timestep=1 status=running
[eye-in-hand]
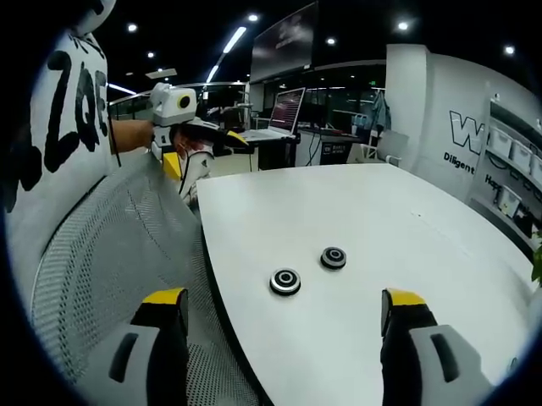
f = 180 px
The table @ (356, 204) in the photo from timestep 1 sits 486 mm from the camera.
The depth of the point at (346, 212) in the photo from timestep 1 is 440 mm.
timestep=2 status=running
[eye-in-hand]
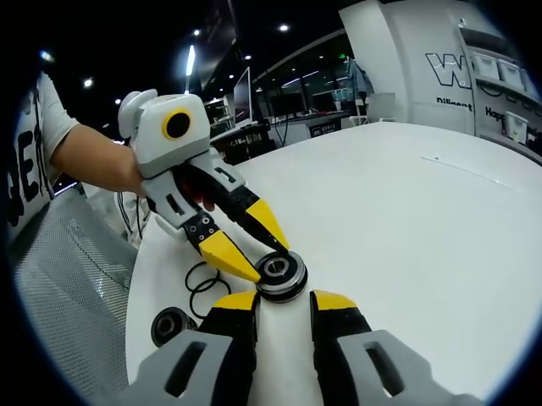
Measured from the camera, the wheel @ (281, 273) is 126 mm away.
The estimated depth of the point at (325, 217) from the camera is 205 mm.
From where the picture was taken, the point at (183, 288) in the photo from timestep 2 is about 155 mm away.
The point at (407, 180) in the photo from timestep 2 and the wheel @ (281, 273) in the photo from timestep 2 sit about 243 mm from each other.
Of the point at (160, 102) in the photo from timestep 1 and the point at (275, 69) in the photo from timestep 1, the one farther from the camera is the point at (275, 69) in the photo from timestep 1.
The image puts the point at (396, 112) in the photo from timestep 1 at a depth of 1856 mm.
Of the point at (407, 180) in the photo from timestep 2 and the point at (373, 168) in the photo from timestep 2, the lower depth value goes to the point at (407, 180) in the photo from timestep 2.
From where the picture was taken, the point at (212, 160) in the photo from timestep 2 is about 166 mm away.
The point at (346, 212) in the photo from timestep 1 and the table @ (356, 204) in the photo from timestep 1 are 72 mm apart.
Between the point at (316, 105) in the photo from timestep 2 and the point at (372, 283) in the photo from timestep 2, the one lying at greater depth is the point at (316, 105) in the photo from timestep 2.
